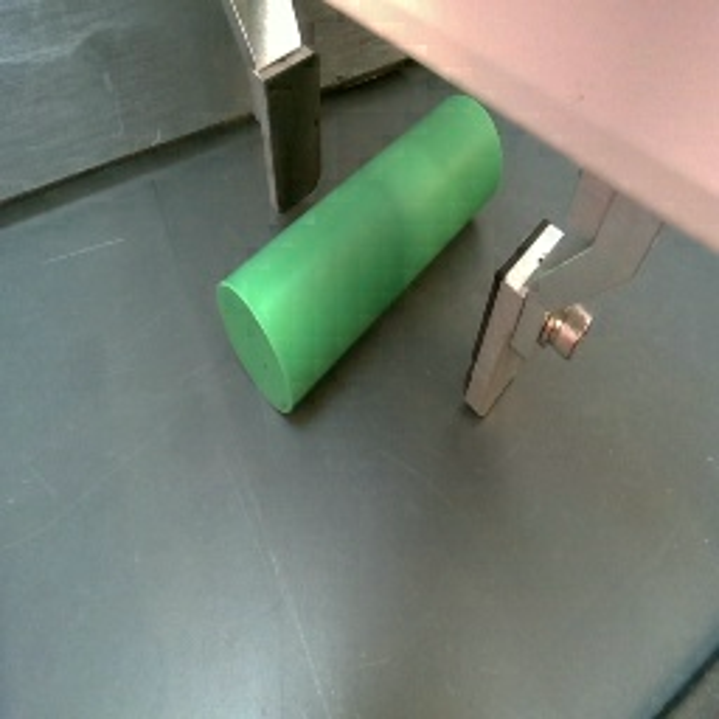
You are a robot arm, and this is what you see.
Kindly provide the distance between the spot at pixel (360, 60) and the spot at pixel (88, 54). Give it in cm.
roughly 11.7cm
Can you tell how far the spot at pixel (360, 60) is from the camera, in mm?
About 210mm from the camera.
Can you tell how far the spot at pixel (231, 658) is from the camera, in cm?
Looks like 10.1cm.
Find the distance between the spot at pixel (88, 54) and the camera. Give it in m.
The spot at pixel (88, 54) sits about 0.174m away.
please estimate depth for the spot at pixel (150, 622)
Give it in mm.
Approximately 105mm.
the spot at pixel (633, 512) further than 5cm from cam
yes
